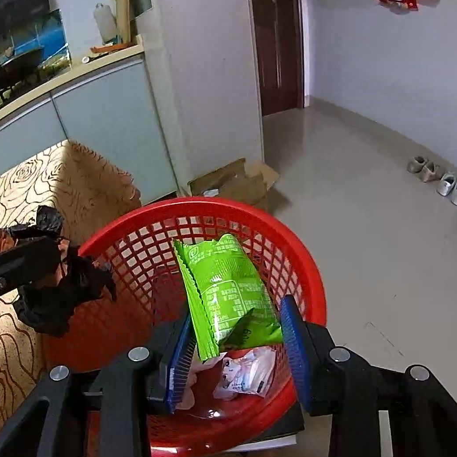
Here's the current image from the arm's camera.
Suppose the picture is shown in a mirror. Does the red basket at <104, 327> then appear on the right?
Yes
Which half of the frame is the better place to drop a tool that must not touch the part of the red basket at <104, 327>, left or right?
Right
